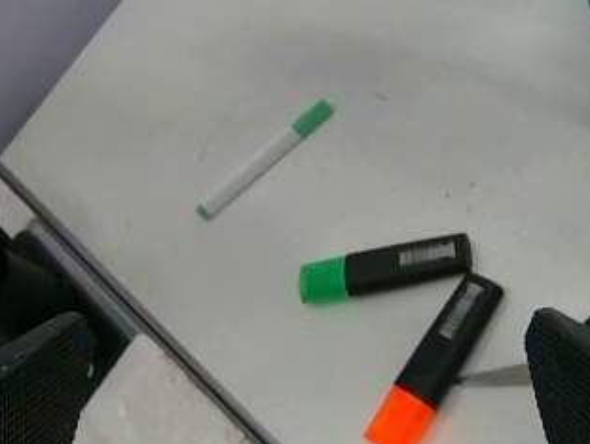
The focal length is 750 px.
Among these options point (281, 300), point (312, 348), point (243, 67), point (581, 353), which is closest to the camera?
point (581, 353)

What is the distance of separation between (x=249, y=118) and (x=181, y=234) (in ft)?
0.34

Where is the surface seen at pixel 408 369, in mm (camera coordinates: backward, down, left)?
(-387, 76, -59)

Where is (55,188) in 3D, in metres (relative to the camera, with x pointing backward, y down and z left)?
(-0.675, -0.030, 0.214)

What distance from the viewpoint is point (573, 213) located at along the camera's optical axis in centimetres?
39.1

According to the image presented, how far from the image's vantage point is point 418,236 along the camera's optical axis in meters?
0.44

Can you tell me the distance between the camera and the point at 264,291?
48.4cm

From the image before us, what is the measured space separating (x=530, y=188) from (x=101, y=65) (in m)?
0.47

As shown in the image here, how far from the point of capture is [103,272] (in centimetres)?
58.5

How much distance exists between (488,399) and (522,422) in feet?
0.07

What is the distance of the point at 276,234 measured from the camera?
502 mm

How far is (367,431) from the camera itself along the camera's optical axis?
0.39 metres

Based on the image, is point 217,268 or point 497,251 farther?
point 217,268

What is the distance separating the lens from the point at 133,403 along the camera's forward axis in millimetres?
492

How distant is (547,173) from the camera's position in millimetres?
411

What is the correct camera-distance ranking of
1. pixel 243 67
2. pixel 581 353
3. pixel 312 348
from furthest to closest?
pixel 243 67 > pixel 312 348 > pixel 581 353

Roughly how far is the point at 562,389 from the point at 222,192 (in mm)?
420

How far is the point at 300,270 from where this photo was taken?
458 mm

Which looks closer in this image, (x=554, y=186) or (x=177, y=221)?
(x=554, y=186)

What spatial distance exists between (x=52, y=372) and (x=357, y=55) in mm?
443

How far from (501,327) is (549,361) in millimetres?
256

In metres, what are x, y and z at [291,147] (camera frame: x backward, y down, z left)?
(-0.531, -0.053, 0.002)

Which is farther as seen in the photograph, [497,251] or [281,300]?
[281,300]
